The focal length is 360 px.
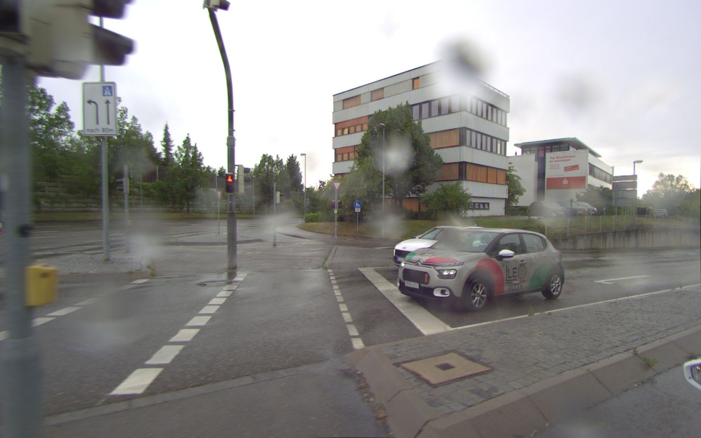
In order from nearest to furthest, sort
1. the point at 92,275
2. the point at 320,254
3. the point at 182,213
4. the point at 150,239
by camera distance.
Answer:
the point at 92,275, the point at 320,254, the point at 150,239, the point at 182,213

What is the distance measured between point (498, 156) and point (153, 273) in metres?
38.7

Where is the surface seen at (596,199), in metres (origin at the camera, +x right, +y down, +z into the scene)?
(34.77, -3.00, 51.42)

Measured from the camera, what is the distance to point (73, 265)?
9.04 meters

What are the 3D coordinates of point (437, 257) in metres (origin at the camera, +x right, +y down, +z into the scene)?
(1.52, 0.62, 6.46)

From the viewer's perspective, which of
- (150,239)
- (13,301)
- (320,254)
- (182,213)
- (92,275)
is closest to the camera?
(92,275)

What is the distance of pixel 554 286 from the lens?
7.85 m

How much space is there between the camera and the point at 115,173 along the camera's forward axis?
1580 inches

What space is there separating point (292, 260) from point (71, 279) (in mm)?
6072

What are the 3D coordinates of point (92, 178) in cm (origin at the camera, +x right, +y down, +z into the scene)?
(-2797, -444, 3855)

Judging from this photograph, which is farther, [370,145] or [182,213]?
[182,213]

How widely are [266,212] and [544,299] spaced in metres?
74.0

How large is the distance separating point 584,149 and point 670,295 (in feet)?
192

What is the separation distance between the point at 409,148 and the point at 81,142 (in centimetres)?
2968

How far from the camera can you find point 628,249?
27302 millimetres

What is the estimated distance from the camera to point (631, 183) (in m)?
33.5

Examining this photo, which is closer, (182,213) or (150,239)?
(150,239)

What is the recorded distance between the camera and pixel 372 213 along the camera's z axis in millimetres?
30173

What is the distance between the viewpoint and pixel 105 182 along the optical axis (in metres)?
40.1

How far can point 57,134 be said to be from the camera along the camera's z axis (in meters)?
34.1

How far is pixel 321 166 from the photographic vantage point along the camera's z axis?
1037 inches

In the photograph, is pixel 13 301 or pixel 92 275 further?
pixel 13 301

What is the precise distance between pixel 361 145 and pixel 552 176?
4254 centimetres
